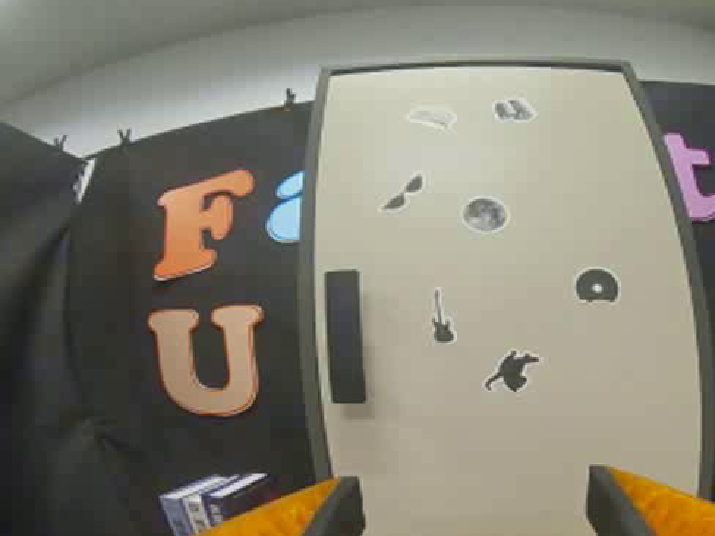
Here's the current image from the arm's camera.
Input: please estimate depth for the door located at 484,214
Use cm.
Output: 48.2
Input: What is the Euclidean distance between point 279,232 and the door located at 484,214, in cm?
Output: 76.6
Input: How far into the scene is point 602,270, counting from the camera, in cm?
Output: 43.7
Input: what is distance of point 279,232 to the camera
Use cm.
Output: 117.5
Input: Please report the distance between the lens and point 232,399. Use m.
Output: 1.084
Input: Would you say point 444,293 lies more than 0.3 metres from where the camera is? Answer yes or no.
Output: Yes.
